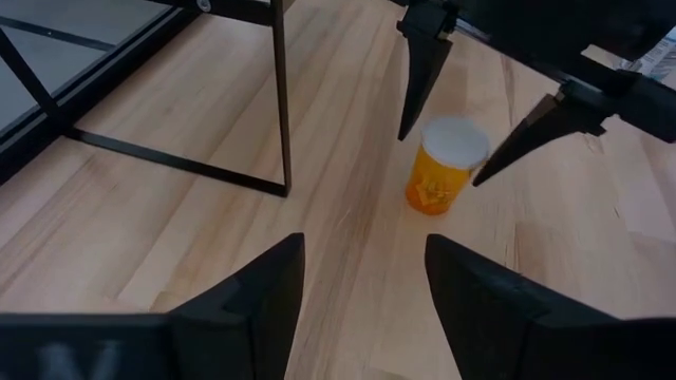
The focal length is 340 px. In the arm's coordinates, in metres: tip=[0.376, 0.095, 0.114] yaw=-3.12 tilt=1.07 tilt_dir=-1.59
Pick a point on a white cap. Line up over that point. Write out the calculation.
White cap: pixel (456, 144)
Going straight down, the gripper lands at: (344, 360)
Offset right in the image ≈ 0.071 m
Offset up in the image ≈ 0.118 m
Image right, in the arm's axes = (cos(yaw), sin(yaw)) = (cos(-3.12), sin(-3.12)) = (-1.000, -0.022)
Image up, in the arm's axes = (-sin(yaw), cos(yaw)) = (0.022, -1.000)
Move = offset right × image right + offset up × image up = 0.071 × (-1.000, -0.022) + 0.118 × (0.022, -1.000) = (-0.068, -0.120) m
Goal = tip + move = (0.376, 0.095) + (-0.068, -0.120) = (0.308, -0.025) m
Distance to move = √((-0.068)² + (-0.120)²) = 0.138 m
Already lined up (within 0.02 m)? 0.138 ≥ 0.02, so no
